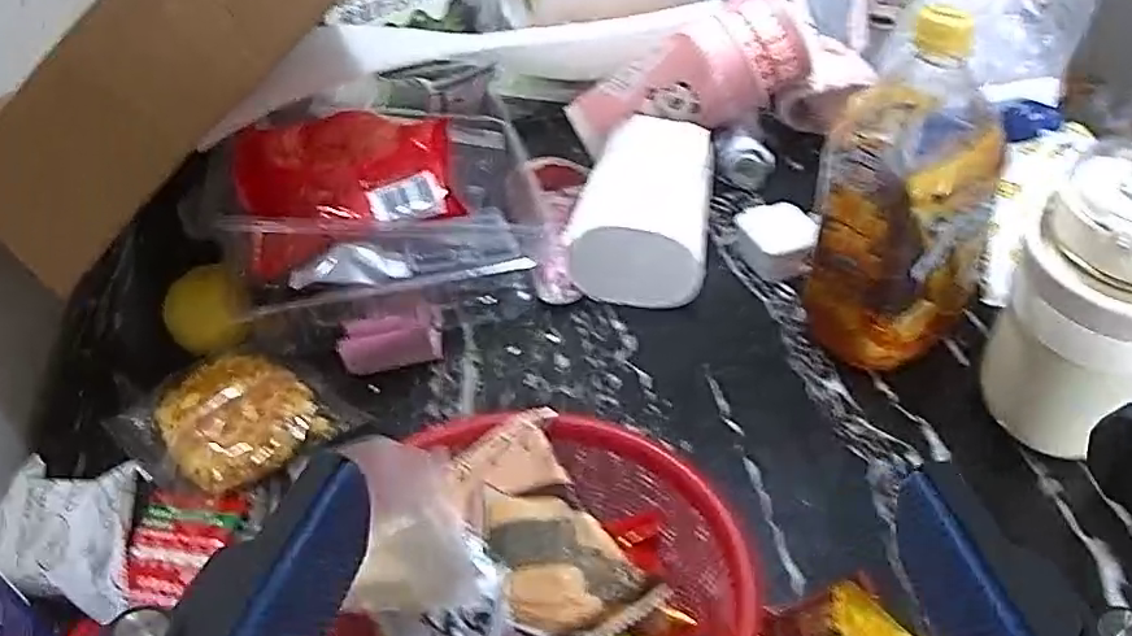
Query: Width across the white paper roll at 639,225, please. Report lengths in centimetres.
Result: I'd estimate 7.8 cm.
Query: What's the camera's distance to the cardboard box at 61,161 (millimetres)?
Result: Looks like 304 mm.
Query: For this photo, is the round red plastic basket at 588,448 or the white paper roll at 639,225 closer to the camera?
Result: Pretty sure it's the round red plastic basket.
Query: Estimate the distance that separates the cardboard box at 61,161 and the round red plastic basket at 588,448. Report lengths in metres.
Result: That's roughly 0.280 m.
